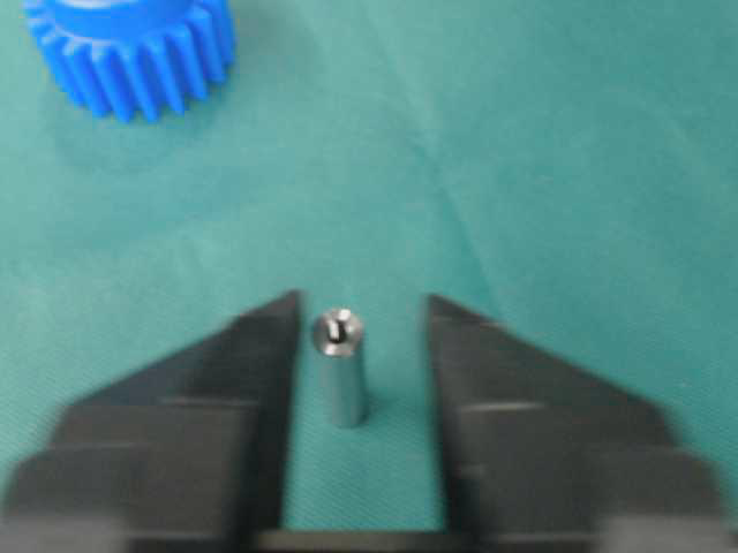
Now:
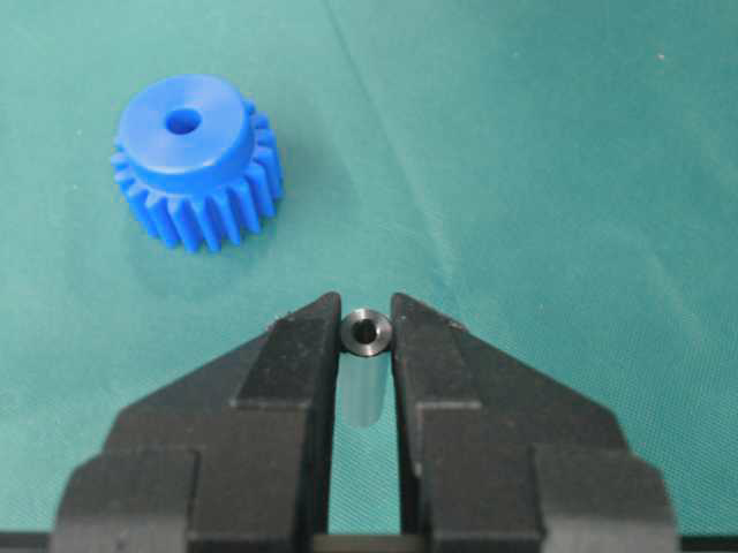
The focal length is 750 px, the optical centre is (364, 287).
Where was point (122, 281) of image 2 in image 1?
[40, 154]
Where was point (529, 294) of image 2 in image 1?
[529, 165]
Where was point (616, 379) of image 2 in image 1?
[634, 258]
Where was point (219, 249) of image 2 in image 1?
[157, 118]
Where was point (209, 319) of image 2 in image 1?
[143, 196]
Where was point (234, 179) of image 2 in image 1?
[174, 24]
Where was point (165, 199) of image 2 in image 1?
[87, 46]
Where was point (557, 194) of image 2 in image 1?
[559, 56]
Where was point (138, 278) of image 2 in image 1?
[59, 150]
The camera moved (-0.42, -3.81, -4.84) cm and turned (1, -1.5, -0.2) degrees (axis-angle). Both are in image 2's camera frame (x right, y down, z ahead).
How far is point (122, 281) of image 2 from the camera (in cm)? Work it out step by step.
Same point in image 1: (40, 154)
Lens distortion: small
Without the rotation = (40, 154) rotated by (-1, 1.5, 0.2) degrees = (64, 168)
Shift in y = 168 − 281 = -113 px
Pixels from centre = 168 − 287 = -119 px
Depth = (focal length × move down − pixels from centre × move ahead) ÷ shift = (750 × (-3.81) − (-119) × (-4.84)) ÷ (-113) = (-2857.5 − 575.96) ÷ (-113) = -3433.46 ÷ (-113) = 30.4 cm
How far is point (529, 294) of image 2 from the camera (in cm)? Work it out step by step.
Same point in image 1: (529, 165)
Lens distortion: small
Without the rotation = (529, 165) rotated by (-1, 1.5, 0.2) degrees = (550, 178)
Shift in y = 178 − 294 = -116 px
Pixels from centre = 178 − 287 = -109 px
Depth = (focal length × move down − pixels from centre × move ahead) ÷ shift = (750 × (-3.81) − (-109) × (-4.84)) ÷ (-116) = (-2857.5 − 527.56) ÷ (-116) = -3385.06 ÷ (-116) = 29.2 cm
